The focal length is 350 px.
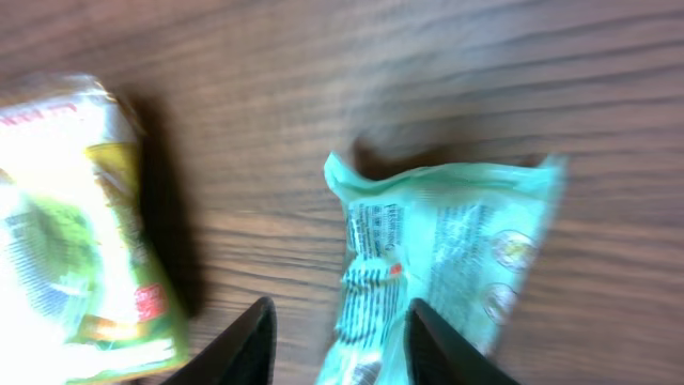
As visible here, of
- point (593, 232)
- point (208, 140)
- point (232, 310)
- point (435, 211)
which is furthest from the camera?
point (232, 310)

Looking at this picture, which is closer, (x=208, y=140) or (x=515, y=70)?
(x=515, y=70)

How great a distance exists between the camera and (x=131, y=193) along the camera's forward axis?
0.143 m

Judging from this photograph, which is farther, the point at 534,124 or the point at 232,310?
the point at 232,310

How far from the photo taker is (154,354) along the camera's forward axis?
0.153m

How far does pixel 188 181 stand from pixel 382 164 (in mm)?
101

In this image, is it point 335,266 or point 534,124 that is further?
point 335,266

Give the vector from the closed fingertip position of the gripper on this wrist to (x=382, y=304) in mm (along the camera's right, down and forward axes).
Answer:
(17, 10, 41)

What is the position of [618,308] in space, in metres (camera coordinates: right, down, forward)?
(0.120, 0.050, 0.147)

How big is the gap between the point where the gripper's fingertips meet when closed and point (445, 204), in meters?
0.054

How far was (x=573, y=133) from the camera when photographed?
0.136 meters

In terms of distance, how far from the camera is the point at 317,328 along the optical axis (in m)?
0.183

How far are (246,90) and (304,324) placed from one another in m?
0.123

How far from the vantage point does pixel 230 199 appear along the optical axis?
0.177 metres

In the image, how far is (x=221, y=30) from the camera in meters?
0.159

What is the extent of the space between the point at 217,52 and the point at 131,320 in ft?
0.407

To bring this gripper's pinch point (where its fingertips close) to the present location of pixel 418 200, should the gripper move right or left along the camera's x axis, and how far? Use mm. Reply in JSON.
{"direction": "right", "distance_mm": 28}

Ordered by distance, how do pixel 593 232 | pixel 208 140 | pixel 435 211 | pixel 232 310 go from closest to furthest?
pixel 435 211
pixel 593 232
pixel 208 140
pixel 232 310

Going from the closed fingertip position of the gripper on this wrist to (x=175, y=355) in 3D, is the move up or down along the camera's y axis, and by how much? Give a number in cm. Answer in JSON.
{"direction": "down", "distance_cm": 4.2}

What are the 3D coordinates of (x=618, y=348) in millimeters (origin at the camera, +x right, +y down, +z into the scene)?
(123, 69, 151)

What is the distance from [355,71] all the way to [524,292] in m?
0.123

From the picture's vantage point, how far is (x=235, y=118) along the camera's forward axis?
0.167 metres

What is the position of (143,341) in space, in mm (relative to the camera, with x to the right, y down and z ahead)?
(-85, 66, 149)

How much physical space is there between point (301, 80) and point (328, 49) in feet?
0.058

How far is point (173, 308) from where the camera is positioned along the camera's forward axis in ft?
0.512

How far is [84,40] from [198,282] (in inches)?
5.49

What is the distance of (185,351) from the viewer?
164mm
